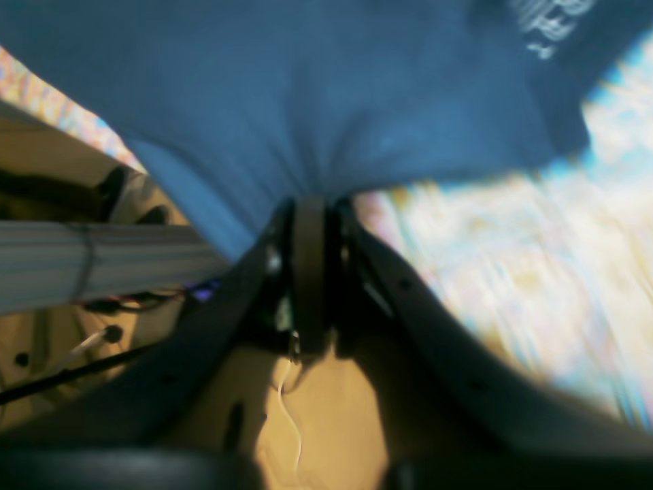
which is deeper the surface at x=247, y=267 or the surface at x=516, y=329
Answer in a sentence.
Looking at the surface at x=247, y=267 and the surface at x=516, y=329, the one further back is the surface at x=516, y=329.
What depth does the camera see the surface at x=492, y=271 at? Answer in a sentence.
The surface at x=492, y=271 appears at a camera distance of 21.4 cm.
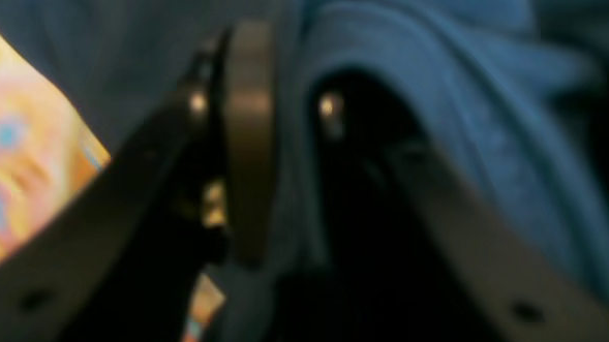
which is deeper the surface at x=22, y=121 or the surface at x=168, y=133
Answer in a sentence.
Looking at the surface at x=22, y=121 and the surface at x=168, y=133, the one further back is the surface at x=22, y=121.
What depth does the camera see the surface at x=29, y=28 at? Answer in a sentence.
The surface at x=29, y=28 appears at a camera distance of 22.9 cm.
